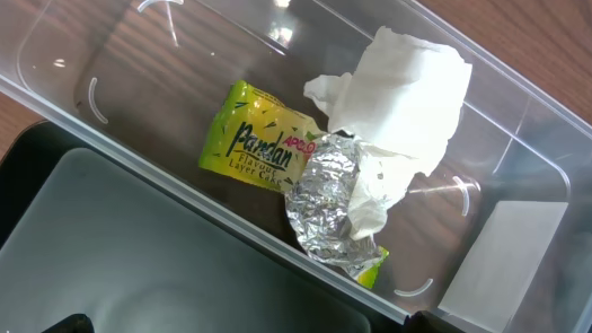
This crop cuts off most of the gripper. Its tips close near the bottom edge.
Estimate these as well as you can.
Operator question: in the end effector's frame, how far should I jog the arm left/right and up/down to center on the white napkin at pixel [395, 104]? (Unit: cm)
Go 7.9 centimeters to the right and 3.3 centimeters up.
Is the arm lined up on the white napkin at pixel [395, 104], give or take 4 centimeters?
No
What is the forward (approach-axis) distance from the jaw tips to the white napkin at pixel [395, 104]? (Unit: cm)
13.2 centimeters from the fingertips.
